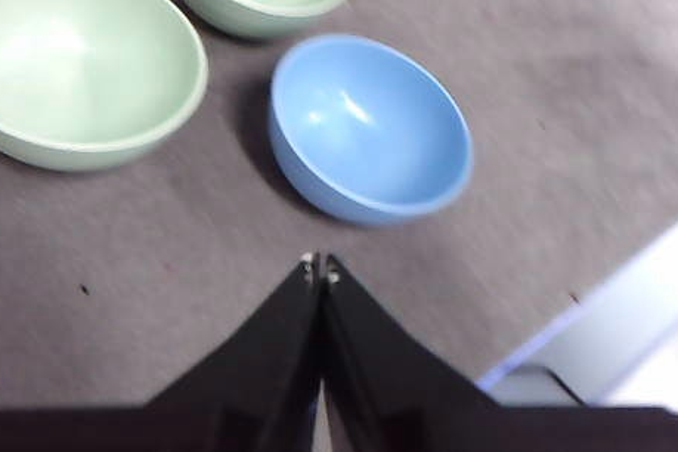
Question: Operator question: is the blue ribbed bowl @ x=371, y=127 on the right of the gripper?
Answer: yes

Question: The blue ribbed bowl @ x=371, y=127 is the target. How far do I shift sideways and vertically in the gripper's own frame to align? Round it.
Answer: Go 0.04 metres to the right and 0.09 metres down.

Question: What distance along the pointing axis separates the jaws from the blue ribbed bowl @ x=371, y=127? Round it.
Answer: Close to 0.34 metres.

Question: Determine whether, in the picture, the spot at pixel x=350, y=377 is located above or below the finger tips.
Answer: The spot at pixel x=350, y=377 appears below the finger tips in the picture.

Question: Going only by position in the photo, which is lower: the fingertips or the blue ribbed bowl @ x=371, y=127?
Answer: In the photo, the fingertips appear lower than the blue ribbed bowl @ x=371, y=127.

